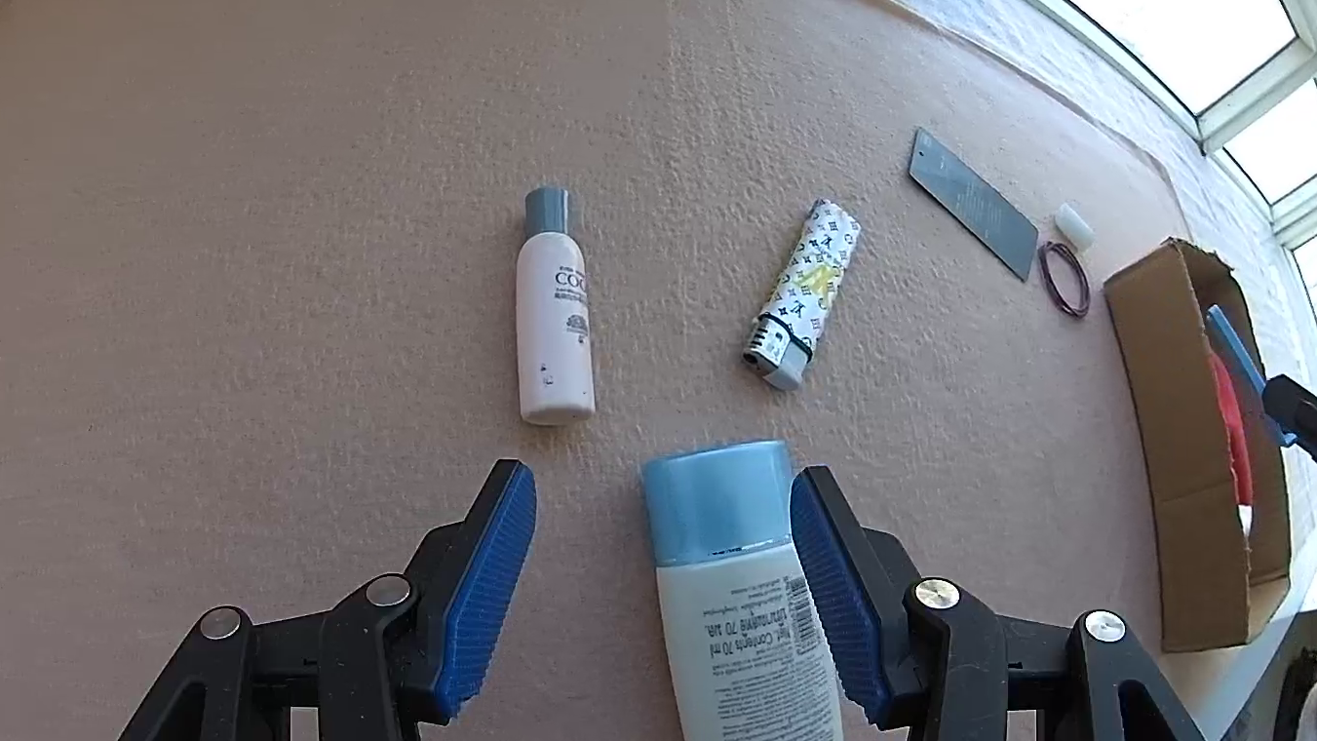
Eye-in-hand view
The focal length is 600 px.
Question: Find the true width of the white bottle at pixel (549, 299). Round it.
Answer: ~2 cm.

